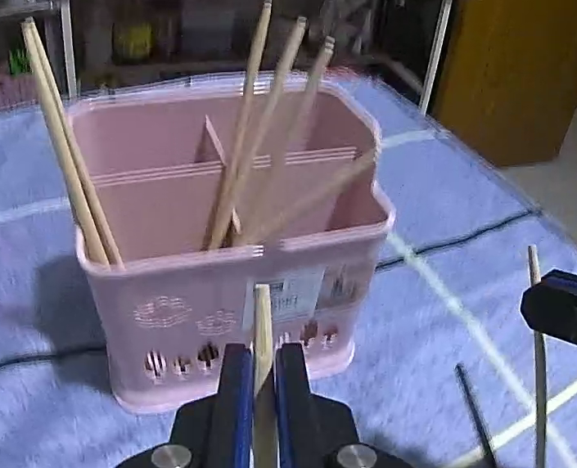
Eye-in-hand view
**Question:** How far would I have to move to get from the pink basket at (x=232, y=303) to the point at (x=331, y=413) in a straight line?
(1) 0.077 m (2) 0.138 m
**Answer:** 2

**Question:** From the camera, how far is the black chopstick at (x=478, y=421)?
(1) 0.444 m (2) 0.276 m
**Answer:** 2

**Question:** the depth at the pink basket at (x=232, y=303)?
(1) 0.101 m (2) 0.153 m (3) 0.067 m (4) 0.231 m
**Answer:** 4

**Question:** Could you figure out which of the point at (x=470, y=104) and the point at (x=178, y=173) is farther away?
(1) the point at (x=470, y=104) (2) the point at (x=178, y=173)
**Answer:** 1

